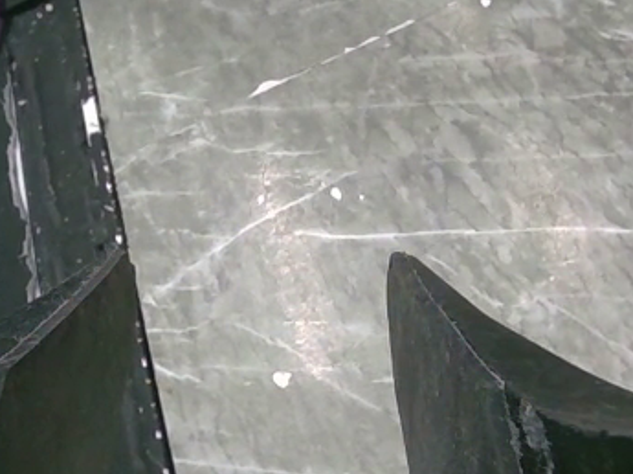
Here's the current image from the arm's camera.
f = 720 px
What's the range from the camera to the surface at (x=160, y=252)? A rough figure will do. 44 cm
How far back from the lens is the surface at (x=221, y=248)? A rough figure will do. 42 cm
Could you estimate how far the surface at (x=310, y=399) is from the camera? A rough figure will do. 39 cm
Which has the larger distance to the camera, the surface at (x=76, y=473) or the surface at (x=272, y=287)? the surface at (x=272, y=287)
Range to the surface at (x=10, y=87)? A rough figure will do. 51 cm
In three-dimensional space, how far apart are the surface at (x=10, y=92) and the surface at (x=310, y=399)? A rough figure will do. 31 cm
